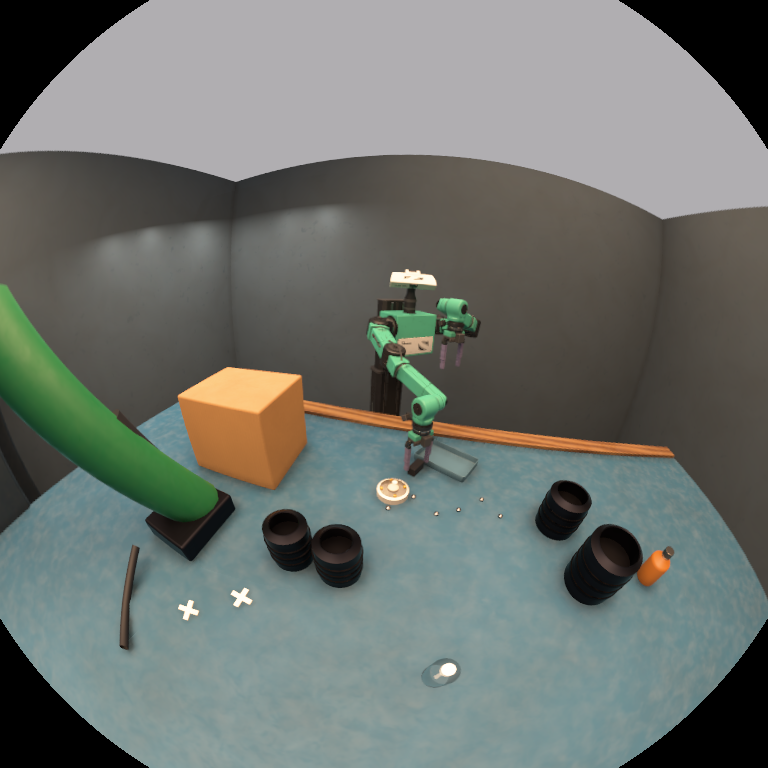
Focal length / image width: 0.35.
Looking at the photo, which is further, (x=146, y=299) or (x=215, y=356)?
(x=215, y=356)

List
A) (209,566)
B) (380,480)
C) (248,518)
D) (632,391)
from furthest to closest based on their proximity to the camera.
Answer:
1. (632,391)
2. (380,480)
3. (248,518)
4. (209,566)

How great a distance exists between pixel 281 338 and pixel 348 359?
79.3cm

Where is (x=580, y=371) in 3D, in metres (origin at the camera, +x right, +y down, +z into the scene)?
(1.910, -0.121, 2.155)

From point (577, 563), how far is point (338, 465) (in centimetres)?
84.5

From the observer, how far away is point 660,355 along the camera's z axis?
1.651 meters

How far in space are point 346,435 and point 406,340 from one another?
1.756 ft

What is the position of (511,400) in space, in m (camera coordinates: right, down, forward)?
(1.237, 0.160, 2.431)

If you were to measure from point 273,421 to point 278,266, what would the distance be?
89.09 inches

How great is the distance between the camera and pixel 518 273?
200.7 cm

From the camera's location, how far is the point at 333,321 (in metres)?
2.548

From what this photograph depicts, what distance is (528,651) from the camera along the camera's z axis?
0.324 metres

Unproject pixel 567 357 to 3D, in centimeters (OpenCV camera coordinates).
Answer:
(173.2, -25.0, 214.7)

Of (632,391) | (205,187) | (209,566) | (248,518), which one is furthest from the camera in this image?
(632,391)

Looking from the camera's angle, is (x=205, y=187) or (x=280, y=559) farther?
(x=205, y=187)

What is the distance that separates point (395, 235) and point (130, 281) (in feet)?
7.601

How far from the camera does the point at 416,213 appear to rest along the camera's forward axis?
6.607 ft

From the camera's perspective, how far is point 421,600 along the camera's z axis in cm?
49.1

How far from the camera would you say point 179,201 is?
1.587m

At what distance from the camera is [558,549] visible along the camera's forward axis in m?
0.587

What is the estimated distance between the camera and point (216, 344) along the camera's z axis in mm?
2608

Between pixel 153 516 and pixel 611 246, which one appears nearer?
pixel 153 516

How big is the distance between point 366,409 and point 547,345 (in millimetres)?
1911
